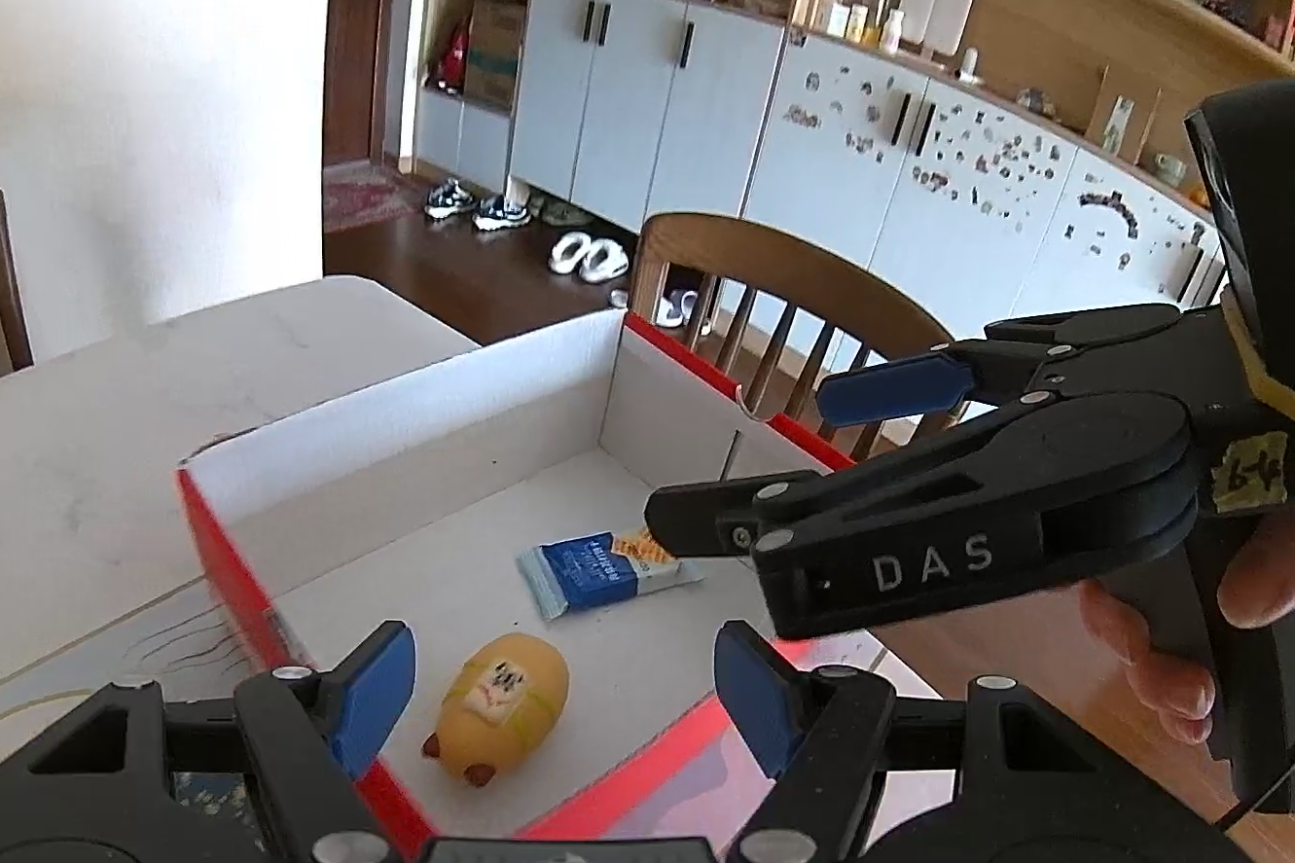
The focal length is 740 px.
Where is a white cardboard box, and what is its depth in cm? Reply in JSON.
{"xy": [418, 437], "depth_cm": 37.8}
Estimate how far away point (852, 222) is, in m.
1.78
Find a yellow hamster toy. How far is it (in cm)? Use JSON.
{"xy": [501, 704], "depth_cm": 28.8}
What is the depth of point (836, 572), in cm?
12.0
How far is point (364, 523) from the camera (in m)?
0.38
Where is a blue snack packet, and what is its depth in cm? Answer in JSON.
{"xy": [601, 578], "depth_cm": 39.3}
